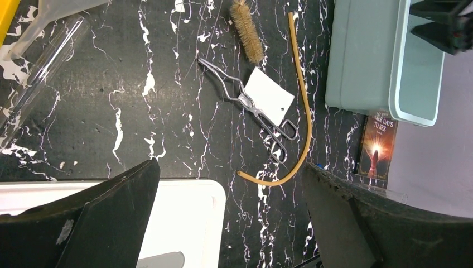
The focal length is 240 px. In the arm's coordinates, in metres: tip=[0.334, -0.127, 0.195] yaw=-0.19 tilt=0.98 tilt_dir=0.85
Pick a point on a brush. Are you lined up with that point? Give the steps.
Brush: pixel (245, 26)
Spot straight below the gripper: (141, 141)
Error right in the picture ≈ 0.143 m
Error up in the picture ≈ 0.160 m
Picture right, in the arm's axes = (cos(yaw), sin(yaw)) = (cos(-0.19), sin(-0.19)) = (0.982, -0.189)
Picture up, in the arm's axes = (-sin(yaw), cos(yaw)) = (0.189, 0.982)
Move = error right · picture right + error up · picture up = 0.143 · (0.982, -0.189) + 0.160 · (0.189, 0.982) = (0.171, 0.130) m
New position = tip + move = (0.334, -0.127) + (0.171, 0.130) = (0.505, 0.003) m
Distance to move = √(0.171² + 0.130²) = 0.215 m
Lined up (within 0.02 m)? 0.215 ≥ 0.02, so no
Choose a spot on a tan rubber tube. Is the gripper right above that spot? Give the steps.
Tan rubber tube: pixel (268, 183)
Spot straight below the gripper: (141, 141)
Error right in the picture ≈ 0.213 m
Error up in the picture ≈ -0.086 m
Picture right, in the arm's axes = (cos(yaw), sin(yaw)) = (cos(-0.19), sin(-0.19)) = (0.982, -0.189)
Picture up, in the arm's axes = (-sin(yaw), cos(yaw)) = (0.189, 0.982)
Move = error right · picture right + error up · picture up = 0.213 · (0.982, -0.189) + (-0.086) · (0.189, 0.982) = (0.193, -0.125) m
New position = tip + move = (0.334, -0.127) + (0.193, -0.125) = (0.527, -0.252) m
Distance to move = √(0.193² + (-0.125)²) = 0.230 m
Lined up (within 0.02 m)? 0.230 ≥ 0.02, so no
